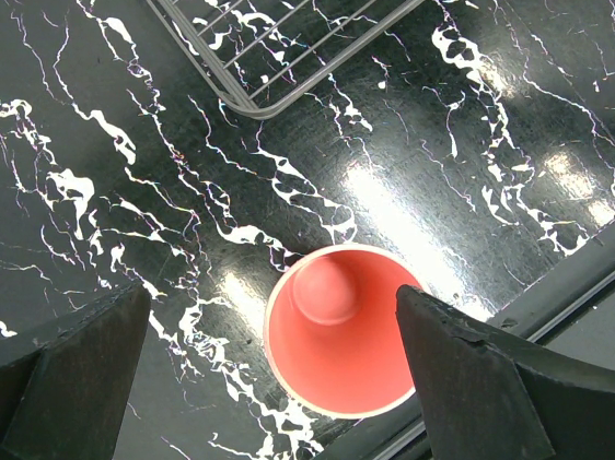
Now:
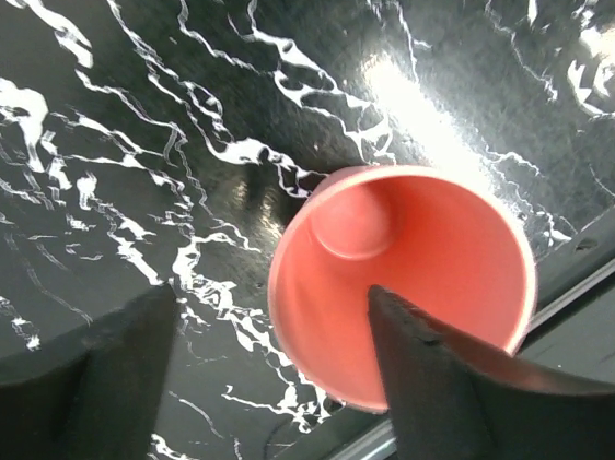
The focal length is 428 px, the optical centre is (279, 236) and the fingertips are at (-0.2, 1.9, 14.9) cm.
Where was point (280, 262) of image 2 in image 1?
[268, 320]
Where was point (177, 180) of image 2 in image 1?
[190, 253]
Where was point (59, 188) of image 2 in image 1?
[95, 253]
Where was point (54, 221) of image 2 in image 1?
[85, 279]
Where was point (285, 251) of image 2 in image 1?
[271, 311]
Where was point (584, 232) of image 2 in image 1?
[505, 312]
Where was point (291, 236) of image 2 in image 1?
[276, 298]
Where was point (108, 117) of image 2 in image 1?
[142, 202]
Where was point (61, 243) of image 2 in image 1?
[86, 298]
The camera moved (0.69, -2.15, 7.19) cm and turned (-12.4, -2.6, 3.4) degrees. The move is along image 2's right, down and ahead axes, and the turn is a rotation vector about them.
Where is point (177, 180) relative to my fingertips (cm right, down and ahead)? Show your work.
In image 1: (190, 253)
Lens distortion: small
Without the rotation = (190, 253) rotated by (12.4, 2.6, -3.4) degrees = (207, 165)
Disparity in x = 207 - 177 = 30 px
Pixels from centre = 207 - 279 = -72 px
Depth = (focal length * move right - pixels from centre * move ahead) / disparity = (428 * 0.69 - (-72) * 7.19) / 30 = (295.32 - (-517.68)) / 30 = 813 / 30 = 27.1 cm
Right of the camera = (x - centre x) * depth / focal length = (177 - 279) * 27.1 / 428 = -6.5 cm
Down from the camera = (y - centre y) * depth / focal length = (180 - 236) * 27.1 / 428 = -3.5 cm
From the fingertips = (right, down, depth) - fingertips = (-6.5, -3.5, 27.1) - (-0.2, 1.9, 14.9) = (-6.3, -5.4, 12.2) cm
Is that point where the fingertips would close? no
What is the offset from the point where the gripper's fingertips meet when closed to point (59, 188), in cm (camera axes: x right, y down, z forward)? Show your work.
In image 1: (95, 253)
Lens distortion: small
Without the rotation = (95, 253) rotated by (12.4, 2.6, -3.4) degrees = (114, 171)
Disparity in x = 114 - 59 = 55 px
Pixels from centre = 114 - 279 = -165 px
Depth = (focal length * move right - pixels from centre * move ahead) / disparity = (428 * 0.69 - (-165) * 7.19) / 55 = (295.32 - (-1186.35)) / 55 = 1481.67 / 55 = 26.9 cm
Right of the camera ≈ -14.0 cm
Down from the camera ≈ -3.1 cm
From the fingertips = (right, down, depth) - fingertips = (-14.0, -3.1, 26.9) - (-0.2, 1.9, 14.9) = (-13.8, -5.0, 12.0) cm
Is that point where the fingertips would close? no
